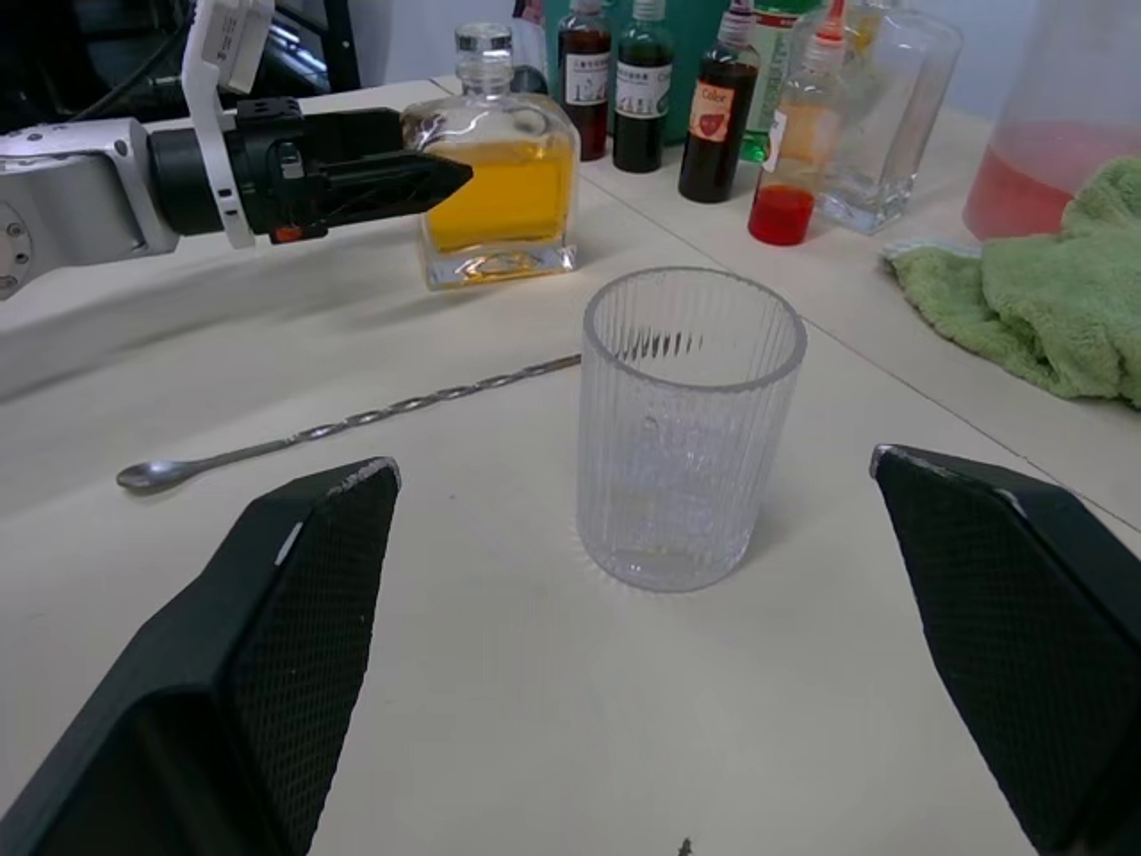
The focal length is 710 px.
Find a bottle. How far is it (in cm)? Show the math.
Position in the image: (731, 63)
Opposite edges: (694, 96), (750, 108)
Size in the image = √((750 − 694)² + (108 − 96)²) = 57 px
Actual size ≈ 3.7 cm
Depth = focal length × actual size ÷ size in the image = 710 × 3.7 ÷ 57 = 46.1 cm
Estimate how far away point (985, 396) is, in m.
0.341
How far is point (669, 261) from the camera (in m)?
0.431
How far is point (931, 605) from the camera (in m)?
0.090
